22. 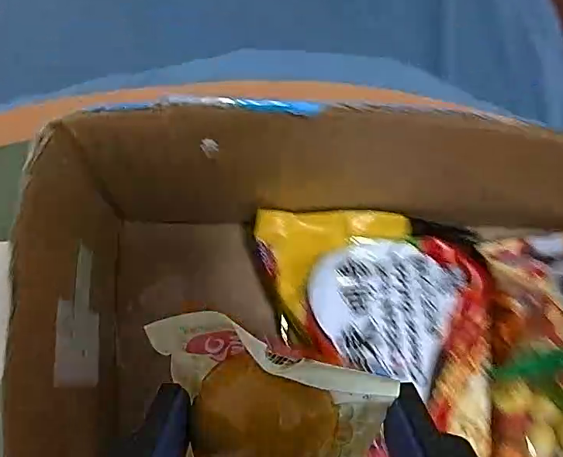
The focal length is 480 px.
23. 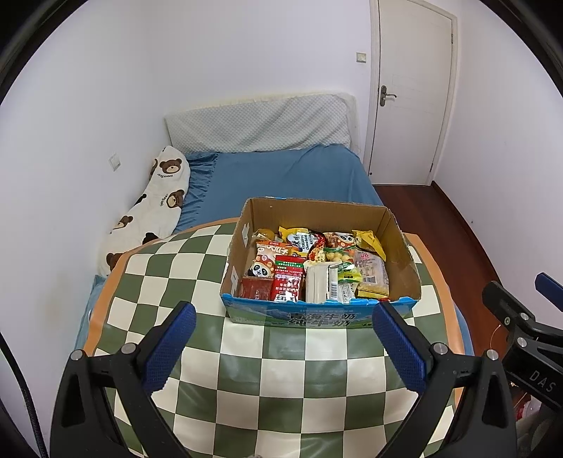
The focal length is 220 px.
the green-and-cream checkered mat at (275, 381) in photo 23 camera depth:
0.324 meters
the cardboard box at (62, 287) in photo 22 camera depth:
0.147 meters
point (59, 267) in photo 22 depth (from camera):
0.145 meters
